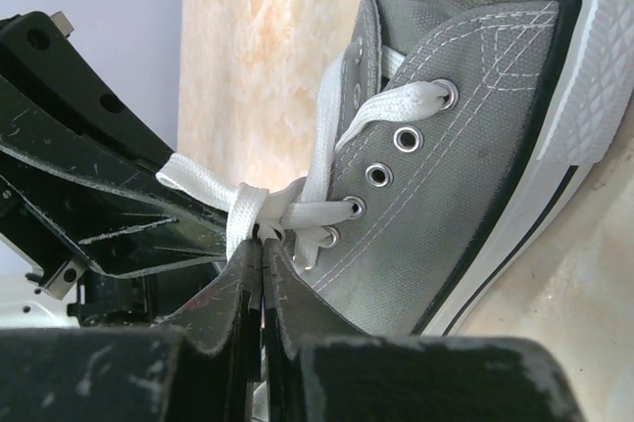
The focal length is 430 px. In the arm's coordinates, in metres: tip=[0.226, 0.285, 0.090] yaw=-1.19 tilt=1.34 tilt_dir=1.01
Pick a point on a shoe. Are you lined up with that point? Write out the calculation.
Shoe: pixel (478, 79)
Where the gripper would land, going straight down: (322, 246)
Error right in the picture ≈ 0.058 m
Error up in the picture ≈ 0.048 m
Picture right, in the arm's axes = (cos(yaw), sin(yaw)) = (cos(-1.19), sin(-1.19)) = (0.372, -0.928)
Picture up, in the arm's axes = (-sin(yaw), cos(yaw)) = (0.928, 0.372)
Move = error right × picture right + error up × picture up = 0.058 × (0.372, -0.928) + 0.048 × (0.928, 0.372) = (0.066, -0.036) m
Goal = tip + move = (0.226, 0.285) + (0.066, -0.036) = (0.292, 0.249) m
Distance to move = √(0.066² + (-0.036)²) = 0.075 m
Lined up (within 0.02 m)? 0.075 ≥ 0.02, so no
